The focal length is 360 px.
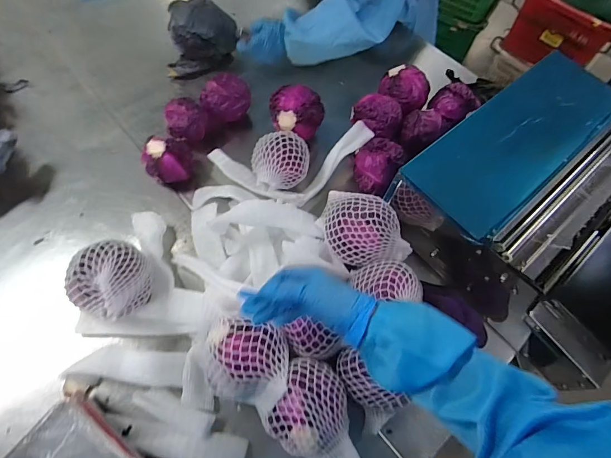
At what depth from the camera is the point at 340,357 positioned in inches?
21.16

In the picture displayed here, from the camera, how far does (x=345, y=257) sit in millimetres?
632

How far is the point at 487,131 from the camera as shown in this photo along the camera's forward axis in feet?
2.121

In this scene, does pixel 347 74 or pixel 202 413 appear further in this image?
pixel 347 74

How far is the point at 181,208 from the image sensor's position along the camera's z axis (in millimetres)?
723

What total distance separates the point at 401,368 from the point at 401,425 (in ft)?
0.917

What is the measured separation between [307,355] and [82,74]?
2.915ft

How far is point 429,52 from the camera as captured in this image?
0.974 m

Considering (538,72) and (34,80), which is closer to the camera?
(538,72)

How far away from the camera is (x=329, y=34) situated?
32.78 inches

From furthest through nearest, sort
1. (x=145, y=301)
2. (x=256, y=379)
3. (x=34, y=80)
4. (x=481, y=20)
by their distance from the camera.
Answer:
(x=481, y=20) → (x=34, y=80) → (x=145, y=301) → (x=256, y=379)

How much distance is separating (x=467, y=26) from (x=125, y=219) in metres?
2.224

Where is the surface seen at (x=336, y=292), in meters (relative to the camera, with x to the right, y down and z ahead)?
(0.034, 0.069, 0.394)

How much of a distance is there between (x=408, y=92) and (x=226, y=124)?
411 millimetres

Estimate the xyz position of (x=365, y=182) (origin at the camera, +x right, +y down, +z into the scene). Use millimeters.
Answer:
(124, -95, 745)

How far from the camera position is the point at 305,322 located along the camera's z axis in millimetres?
524

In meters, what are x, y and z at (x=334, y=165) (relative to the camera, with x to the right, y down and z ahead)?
(0.060, -0.133, 0.751)

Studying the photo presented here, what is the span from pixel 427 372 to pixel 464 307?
1.112ft

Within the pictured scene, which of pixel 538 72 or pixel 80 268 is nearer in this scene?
pixel 80 268

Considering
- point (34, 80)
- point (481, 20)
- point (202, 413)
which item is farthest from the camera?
point (481, 20)

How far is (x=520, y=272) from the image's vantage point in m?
0.547

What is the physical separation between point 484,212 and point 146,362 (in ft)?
1.911

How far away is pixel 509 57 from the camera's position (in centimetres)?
196.5
